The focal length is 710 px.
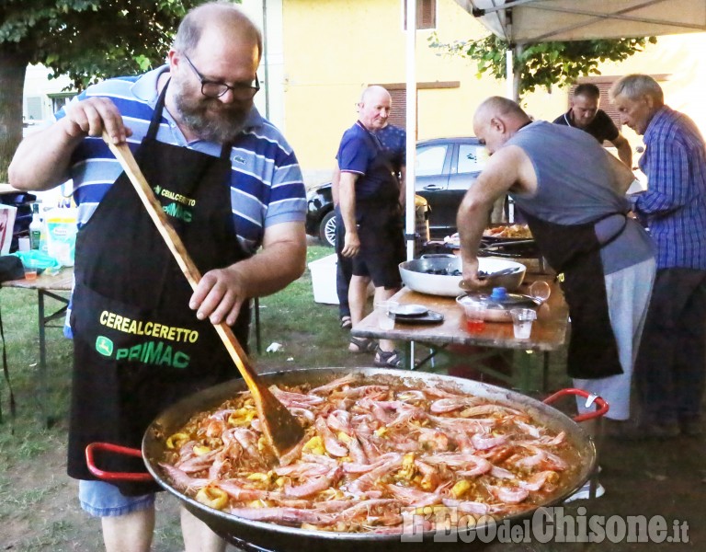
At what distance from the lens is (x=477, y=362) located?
3.92m

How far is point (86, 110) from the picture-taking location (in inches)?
70.4

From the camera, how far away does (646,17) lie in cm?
605

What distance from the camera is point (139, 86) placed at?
209 centimetres

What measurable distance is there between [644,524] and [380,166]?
3081 mm

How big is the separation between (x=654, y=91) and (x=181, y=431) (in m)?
3.33

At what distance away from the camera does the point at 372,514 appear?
1.42 m

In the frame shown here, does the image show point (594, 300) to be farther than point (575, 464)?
Yes

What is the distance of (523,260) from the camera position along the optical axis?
13.9 ft

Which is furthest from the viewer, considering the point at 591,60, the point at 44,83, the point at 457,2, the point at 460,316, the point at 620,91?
the point at 44,83

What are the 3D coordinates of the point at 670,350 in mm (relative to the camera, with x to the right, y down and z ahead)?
(1841, 429, 4137)

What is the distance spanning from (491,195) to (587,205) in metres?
0.44

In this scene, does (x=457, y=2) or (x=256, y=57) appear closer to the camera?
(x=256, y=57)

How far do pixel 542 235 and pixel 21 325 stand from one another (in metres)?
5.22

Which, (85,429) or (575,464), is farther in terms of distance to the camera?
(85,429)

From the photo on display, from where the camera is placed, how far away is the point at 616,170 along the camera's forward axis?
133 inches

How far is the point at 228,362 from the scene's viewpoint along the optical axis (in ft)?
7.28

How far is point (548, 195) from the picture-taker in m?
3.05

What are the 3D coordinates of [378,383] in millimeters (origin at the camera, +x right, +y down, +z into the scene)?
(76, 324, 2156)

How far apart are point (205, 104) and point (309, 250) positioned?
8388 millimetres

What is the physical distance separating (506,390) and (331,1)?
50.0 ft

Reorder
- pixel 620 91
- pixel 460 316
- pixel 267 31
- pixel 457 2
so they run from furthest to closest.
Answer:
pixel 267 31 → pixel 457 2 → pixel 620 91 → pixel 460 316

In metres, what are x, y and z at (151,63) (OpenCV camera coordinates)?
(-3.15, -3.31, 11.15)
